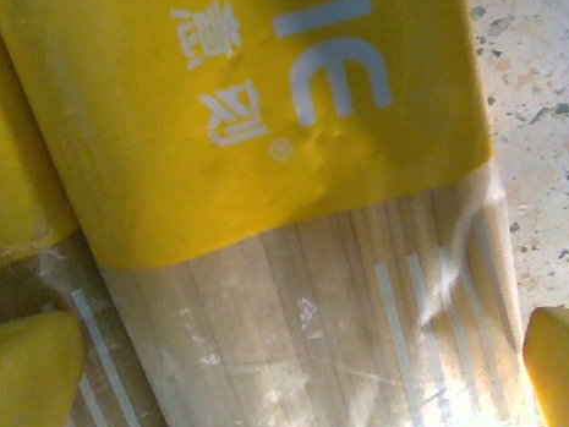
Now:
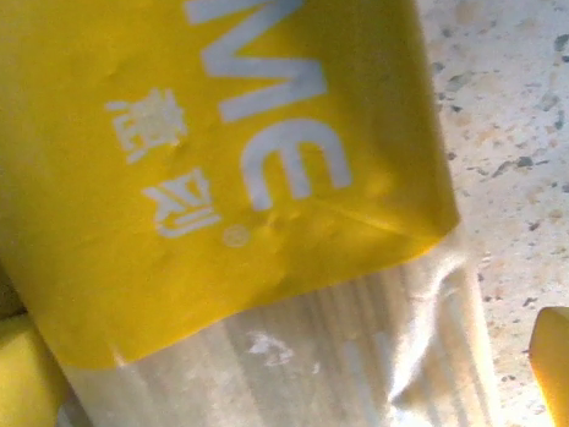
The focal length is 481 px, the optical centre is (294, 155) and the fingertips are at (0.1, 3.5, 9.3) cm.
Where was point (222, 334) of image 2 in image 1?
[260, 247]
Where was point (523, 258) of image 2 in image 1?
[559, 208]
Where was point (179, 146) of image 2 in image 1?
[234, 56]
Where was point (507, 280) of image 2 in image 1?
[543, 230]
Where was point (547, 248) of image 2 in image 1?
out of view
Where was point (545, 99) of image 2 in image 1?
out of view
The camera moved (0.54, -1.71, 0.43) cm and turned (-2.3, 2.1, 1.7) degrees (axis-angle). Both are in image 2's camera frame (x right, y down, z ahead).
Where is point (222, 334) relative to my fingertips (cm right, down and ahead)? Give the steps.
In image 1: (260, 247)
Lens distortion: small
Corrected for the turn = (260, 247) rotated by (2.3, -2.1, -1.7) degrees = (245, 229)
Parallax in y = 229 - 334 = -105 px
Pixels from centre = 229 - 155 = 74 px
Depth = (focal length * move down - pixels from centre * move ahead) / parallax = (481 * (-1.71) - 74 * 0.43) / (-105) = (-822.51 - 31.82) / (-105) = -854.33 / (-105) = 8.1 cm
Right of the camera = (x - centre x) * depth / focal length = (222 - 294) * 8.1 / 481 = -1.2 cm
Down from the camera = (y - centre y) * depth / focal length = (334 - 155) * 8.1 / 481 = 3.0 cm
Offset = (right, down, depth) - fingertips = (-1.2, 3.0, 8.1) - (0.1, 3.5, 9.3) = (-1.3, -0.5, -1.2) cm
Between the fingers? yes
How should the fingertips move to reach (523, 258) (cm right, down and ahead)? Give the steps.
In image 1: (559, 208)
Lens distortion: small
Corrected for the turn = (559, 208) rotated by (2.3, -2.1, -1.7) degrees = (537, 180)
Parallax in y = 180 - 258 = -78 px
Pixels from centre = 180 - 155 = 25 px
Depth = (focal length * move down - pixels from centre * move ahead) / parallax = (481 * (-1.71) - 25 * 0.43) / (-78) = (-822.51 - 10.75) / (-78) = -833.26 / (-78) = 10.7 cm
Right of the camera = (x - centre x) * depth / focal length = (523 - 294) * 10.7 / 481 = 5.1 cm
Down from the camera = (y - centre y) * depth / focal length = (258 - 155) * 10.7 / 481 = 2.3 cm
Offset = (right, down, depth) - fingertips = (5.1, 2.3, 10.7) - (0.1, 3.5, 9.3) = (5.0, -1.2, 1.4) cm
Between the fingers? no
